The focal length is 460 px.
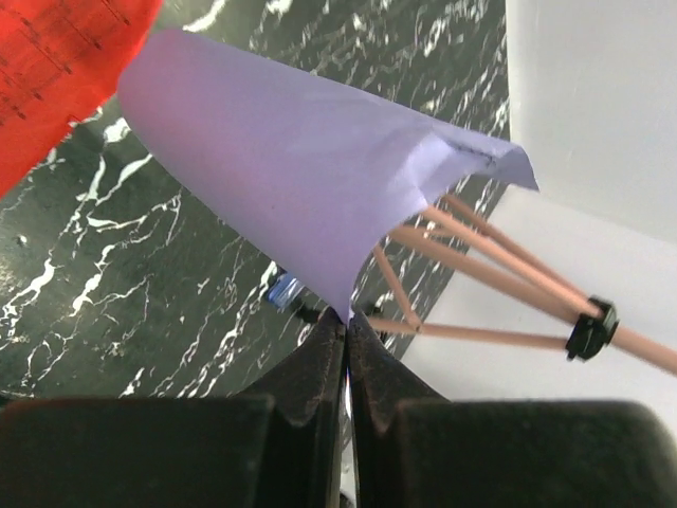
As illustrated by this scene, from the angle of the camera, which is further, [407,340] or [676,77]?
[407,340]

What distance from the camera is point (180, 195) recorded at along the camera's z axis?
14.14 inches

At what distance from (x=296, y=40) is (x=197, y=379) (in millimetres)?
333

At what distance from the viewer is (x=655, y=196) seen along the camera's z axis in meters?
0.840

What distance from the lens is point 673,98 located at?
0.665 metres

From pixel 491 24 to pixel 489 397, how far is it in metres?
0.671

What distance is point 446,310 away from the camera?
1.008 metres

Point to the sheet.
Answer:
(304,180)

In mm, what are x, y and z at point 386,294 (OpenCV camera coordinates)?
(79, 66, 739)

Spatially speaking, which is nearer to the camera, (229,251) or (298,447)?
(298,447)

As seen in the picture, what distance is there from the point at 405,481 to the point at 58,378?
0.383 metres

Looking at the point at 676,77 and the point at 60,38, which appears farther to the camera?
the point at 676,77

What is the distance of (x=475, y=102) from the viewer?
0.712 metres

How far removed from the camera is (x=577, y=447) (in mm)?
31

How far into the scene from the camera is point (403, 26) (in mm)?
493

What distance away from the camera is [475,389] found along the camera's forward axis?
0.918 meters

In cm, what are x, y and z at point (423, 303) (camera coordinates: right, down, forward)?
(17.1, 9.9, 91.1)

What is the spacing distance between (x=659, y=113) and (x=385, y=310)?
1.749 feet
